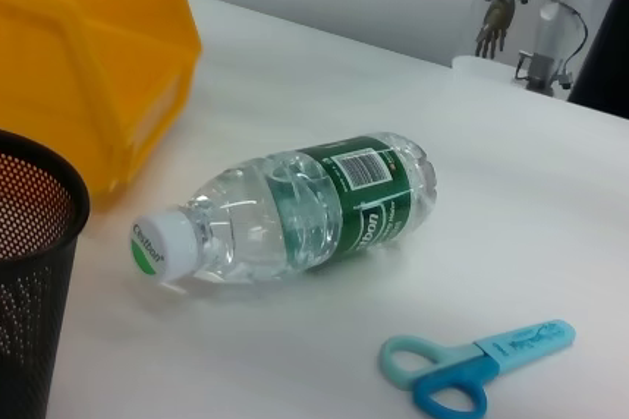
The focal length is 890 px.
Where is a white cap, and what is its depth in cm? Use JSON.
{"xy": [166, 254], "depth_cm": 38.4}
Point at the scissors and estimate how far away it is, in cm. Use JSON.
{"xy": [462, 368], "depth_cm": 40.4}
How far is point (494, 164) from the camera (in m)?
0.62
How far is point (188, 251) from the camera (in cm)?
39.0
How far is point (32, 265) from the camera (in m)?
0.26
